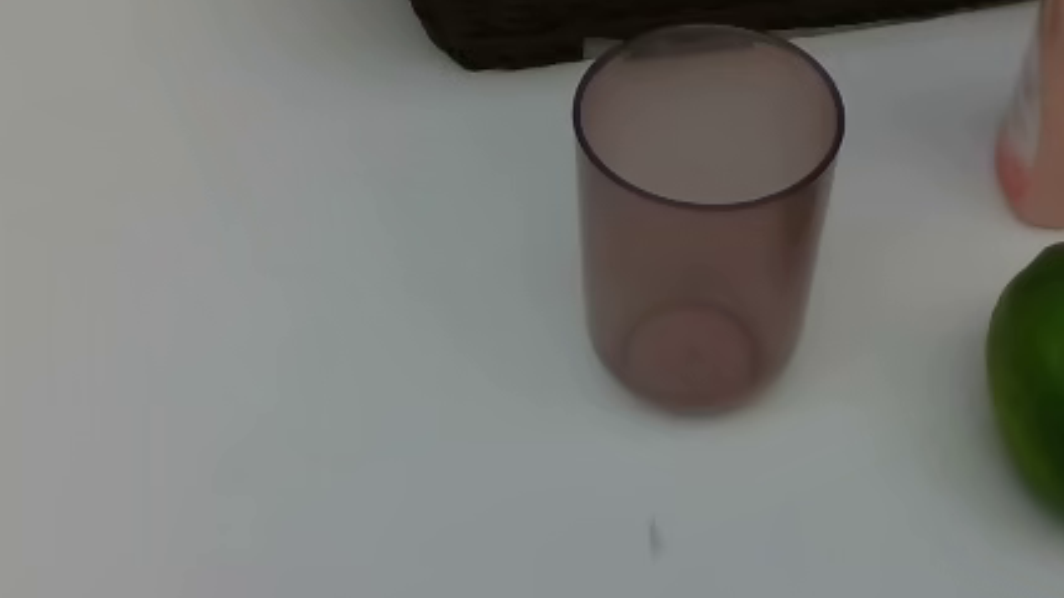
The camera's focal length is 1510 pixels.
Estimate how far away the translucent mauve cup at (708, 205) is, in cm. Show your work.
Actual size ≈ 11.5 cm
Opposite edges: (708, 26), (708, 412)
Size in the image = 412 - 26 = 386 px
Depth = focal length * actual size / size in the image = 1510 * 11.5 / 386 = 45.0 cm
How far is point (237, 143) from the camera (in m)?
0.545
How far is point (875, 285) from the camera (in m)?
0.500
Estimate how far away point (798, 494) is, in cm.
44.7
